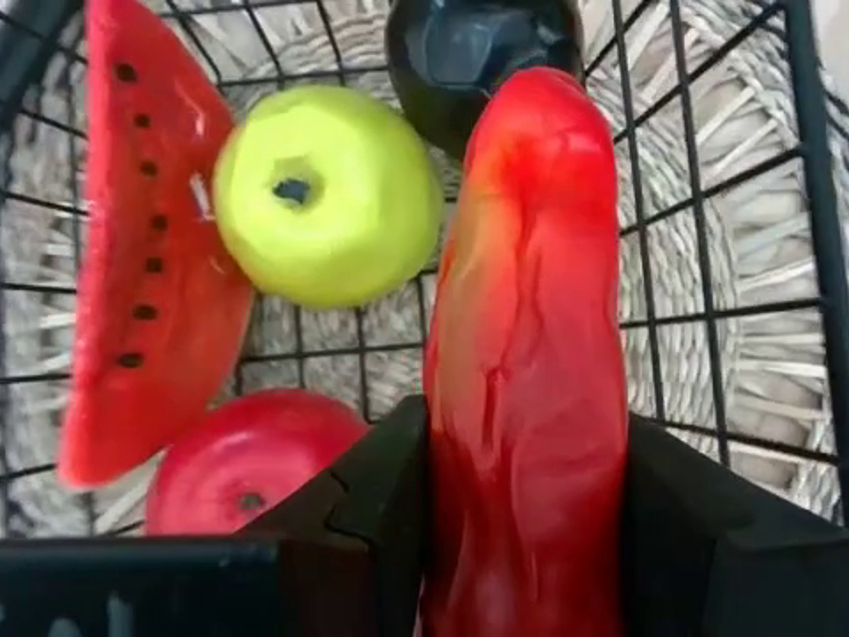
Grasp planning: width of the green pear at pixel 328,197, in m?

Roughly 0.066 m.

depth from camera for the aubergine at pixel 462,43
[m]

Somewhere near 0.165 m.

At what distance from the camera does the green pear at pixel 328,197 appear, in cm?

16.5 cm, roughly.

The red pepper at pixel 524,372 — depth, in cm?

The depth is 8.0 cm.

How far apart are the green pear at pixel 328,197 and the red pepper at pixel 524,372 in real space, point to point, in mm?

That's roughly 106 mm.

